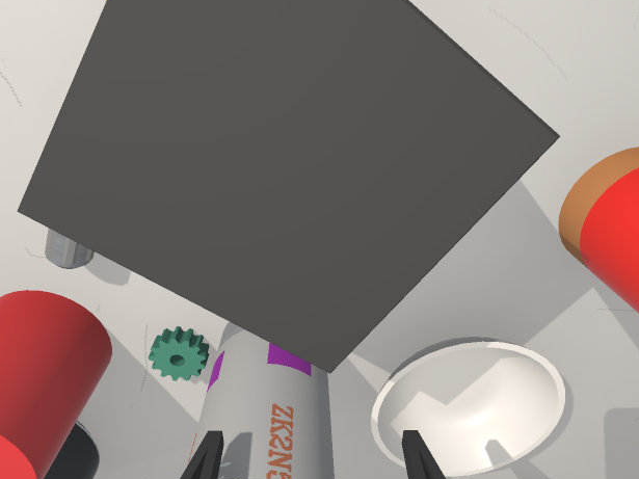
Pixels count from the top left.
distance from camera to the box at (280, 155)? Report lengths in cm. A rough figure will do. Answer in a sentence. The distance between the lens and the box at (280, 155) is 8 cm.
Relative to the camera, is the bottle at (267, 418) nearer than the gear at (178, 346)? Yes
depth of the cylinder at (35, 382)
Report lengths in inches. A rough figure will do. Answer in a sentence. Along the camera's viewing axis, the cylinder at (35, 382) is 6 in out.
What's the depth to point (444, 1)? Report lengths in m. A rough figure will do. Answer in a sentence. The distance between the lens and point (444, 1) is 0.13 m.
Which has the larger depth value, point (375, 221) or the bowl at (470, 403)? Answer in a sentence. Comparing how far point (375, 221) and the bowl at (470, 403) are from the camera, the farther is the bowl at (470, 403).
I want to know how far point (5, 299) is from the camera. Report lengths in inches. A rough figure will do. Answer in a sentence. Seen from the camera, point (5, 299) lies at a depth of 7 in.
